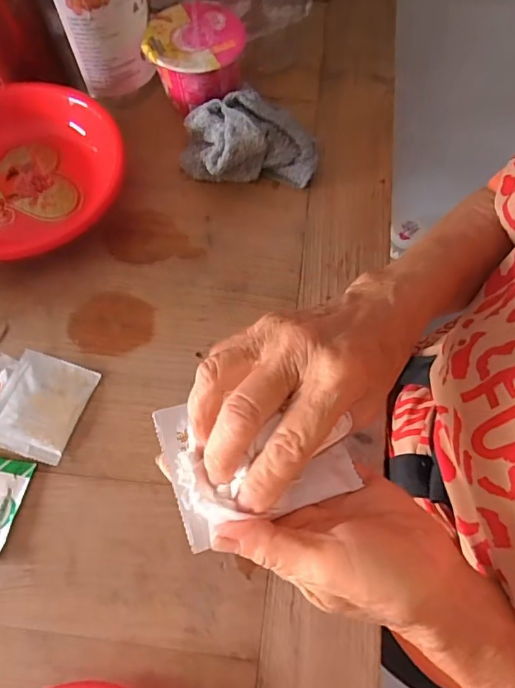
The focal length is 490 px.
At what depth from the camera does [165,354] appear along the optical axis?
41.8 cm

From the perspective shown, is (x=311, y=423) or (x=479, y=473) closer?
(x=311, y=423)

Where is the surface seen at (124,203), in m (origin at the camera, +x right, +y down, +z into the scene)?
(-0.126, -0.133, 0.465)

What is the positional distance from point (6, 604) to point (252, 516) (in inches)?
9.10

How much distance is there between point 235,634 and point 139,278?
0.963 feet

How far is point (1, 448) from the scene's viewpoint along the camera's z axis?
15.19 inches

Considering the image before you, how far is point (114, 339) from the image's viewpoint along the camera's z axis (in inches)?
16.68

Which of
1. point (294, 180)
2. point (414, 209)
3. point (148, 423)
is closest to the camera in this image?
point (148, 423)

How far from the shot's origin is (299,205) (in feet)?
1.570

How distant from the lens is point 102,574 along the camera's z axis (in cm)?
36.0

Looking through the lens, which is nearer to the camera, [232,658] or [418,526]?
[418,526]

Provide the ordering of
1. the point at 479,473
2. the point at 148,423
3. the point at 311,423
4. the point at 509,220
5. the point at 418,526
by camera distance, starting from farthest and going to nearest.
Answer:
the point at 148,423, the point at 509,220, the point at 479,473, the point at 418,526, the point at 311,423

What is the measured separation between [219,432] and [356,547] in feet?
0.260

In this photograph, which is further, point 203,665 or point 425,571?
point 203,665

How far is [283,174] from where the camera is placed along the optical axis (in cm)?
48.3

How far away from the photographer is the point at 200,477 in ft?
0.811

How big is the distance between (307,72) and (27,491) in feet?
1.626

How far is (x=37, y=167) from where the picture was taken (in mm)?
477

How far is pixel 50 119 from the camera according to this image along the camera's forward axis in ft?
1.570

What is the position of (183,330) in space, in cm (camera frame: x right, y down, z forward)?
(-6.4, -1.1, 42.6)

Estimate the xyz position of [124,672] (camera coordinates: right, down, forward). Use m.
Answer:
(-0.088, 0.219, 0.337)

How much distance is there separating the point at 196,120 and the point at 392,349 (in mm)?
341

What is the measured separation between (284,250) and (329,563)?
0.977 feet
